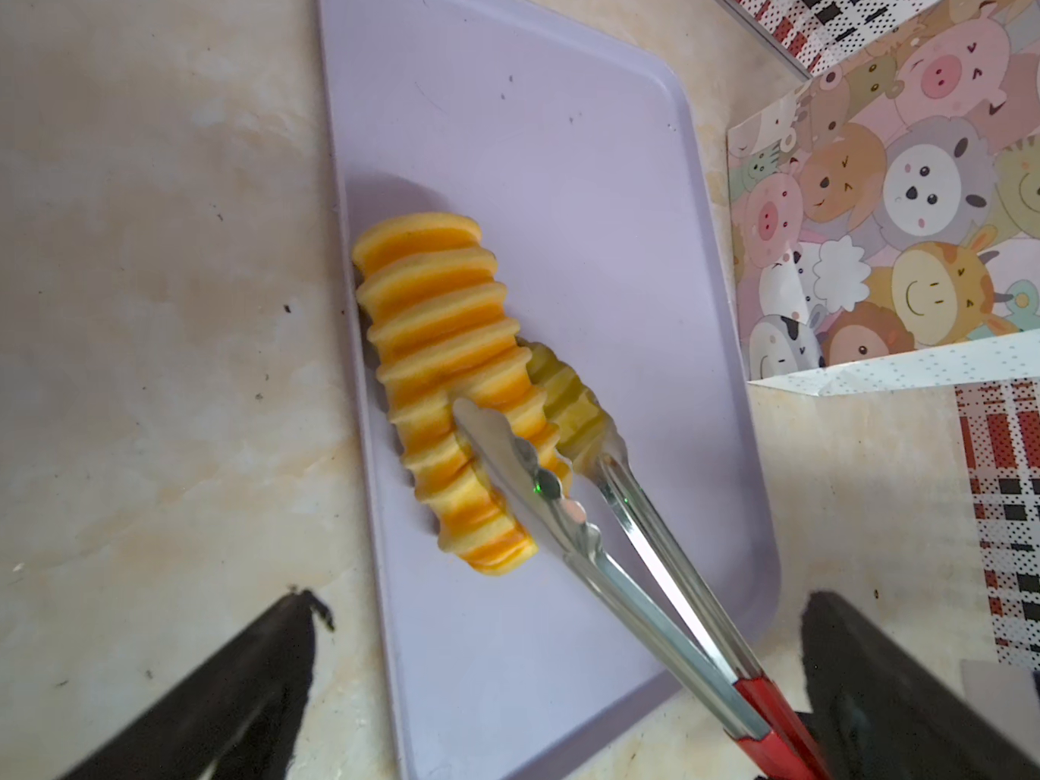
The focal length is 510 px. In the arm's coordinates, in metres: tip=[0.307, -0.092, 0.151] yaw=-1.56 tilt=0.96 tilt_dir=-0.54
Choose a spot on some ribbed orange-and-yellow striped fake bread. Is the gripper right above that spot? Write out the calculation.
Ribbed orange-and-yellow striped fake bread: pixel (443, 354)
Where the gripper would land: (339, 564)
Gap right in the picture ≈ 0.018 m
Gap up in the picture ≈ 0.073 m
Picture right, in the arm's axes = (cos(yaw), sin(yaw)) = (cos(-1.56), sin(-1.56)) = (0.011, -1.000)
Picture up, in the arm's axes = (-sin(yaw), cos(yaw)) = (1.000, 0.011)
Move = gap right * picture right + gap up * picture up = 0.018 * (0.011, -1.000) + 0.073 * (1.000, 0.011) = (0.073, -0.017) m
New position = tip + move = (0.307, -0.092) + (0.073, -0.017) = (0.380, -0.109) m
Distance to move = sqrt(0.073^2 + (-0.017)^2) = 0.075 m
Lined up (within 0.02 m)? 0.075 >= 0.02, so no
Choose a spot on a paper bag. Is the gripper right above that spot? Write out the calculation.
Paper bag: pixel (1002, 157)
Where the gripper would land: (339, 564)
Gap right in the picture ≈ 0.270 m
Gap up in the picture ≈ 0.186 m
Picture right, in the arm's axes = (cos(yaw), sin(yaw)) = (cos(-1.56), sin(-1.56)) = (0.011, -1.000)
Picture up, in the arm's axes = (-sin(yaw), cos(yaw)) = (1.000, 0.011)
Move = gap right * picture right + gap up * picture up = 0.270 * (0.011, -1.000) + 0.186 * (1.000, 0.011) = (0.189, -0.268) m
New position = tip + move = (0.307, -0.092) + (0.189, -0.268) = (0.496, -0.360) m
Distance to move = sqrt(0.189^2 + (-0.268)^2) = 0.328 m
Lined up (within 0.02 m)? 0.328 >= 0.02, so no
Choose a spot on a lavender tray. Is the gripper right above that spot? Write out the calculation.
Lavender tray: pixel (513, 142)
Where the gripper would land: (339, 564)
Gap right in the picture ≈ 0.068 m
Gap up in the picture ≈ 0.206 m
Picture right, in the arm's axes = (cos(yaw), sin(yaw)) = (cos(-1.56), sin(-1.56)) = (0.011, -1.000)
Picture up, in the arm's axes = (-sin(yaw), cos(yaw)) = (1.000, 0.011)
Move = gap right * picture right + gap up * picture up = 0.068 * (0.011, -1.000) + 0.206 * (1.000, 0.011) = (0.207, -0.066) m
New position = tip + move = (0.307, -0.092) + (0.207, -0.066) = (0.514, -0.158) m
Distance to move = sqrt(0.207^2 + (-0.066)^2) = 0.217 m
Lined up (within 0.02 m)? 0.217 >= 0.02, so no
